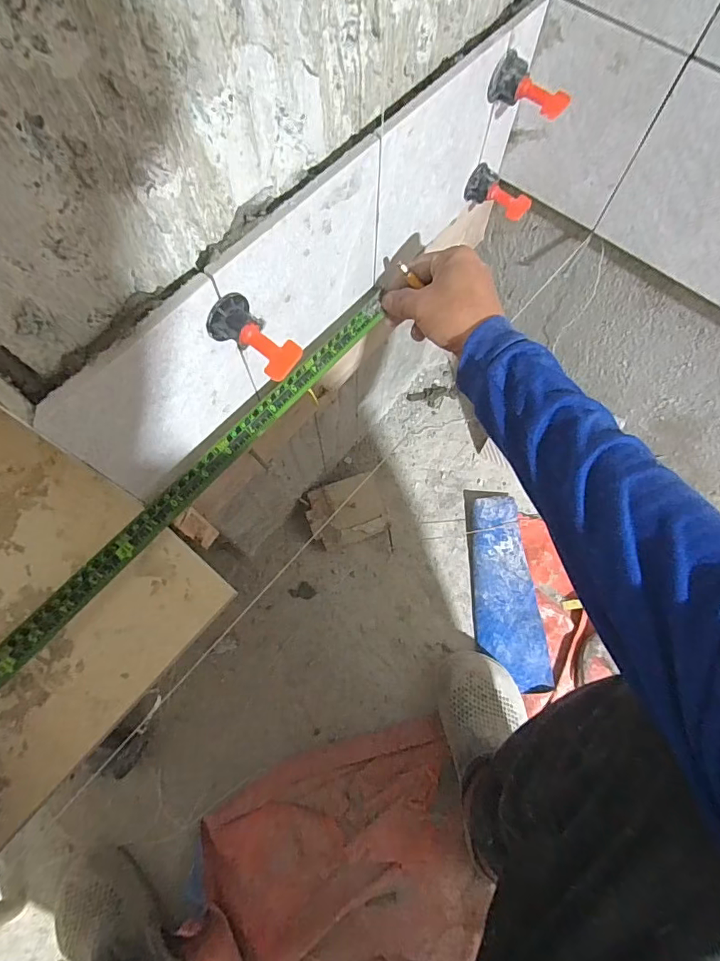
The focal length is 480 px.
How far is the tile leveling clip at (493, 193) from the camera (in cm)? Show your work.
Opposite edges: (469, 177), (521, 218)
Physical size ≈ 6.3 cm
Size in pixels = √((521 − 469)² + (218 − 177)²) = 66 px
Distance = focal length × physical size / size in pixels = 480 × 6.3 / 66 = 45.8 cm
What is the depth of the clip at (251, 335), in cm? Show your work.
Opposite edges: (214, 304), (292, 371)
Physical size ≈ 6.4 cm
Size in pixels = √((292 − 214)² + (371 − 304)²) = 103 px
Distance = focal length × physical size / size in pixels = 480 × 6.4 / 103 = 29.8 cm
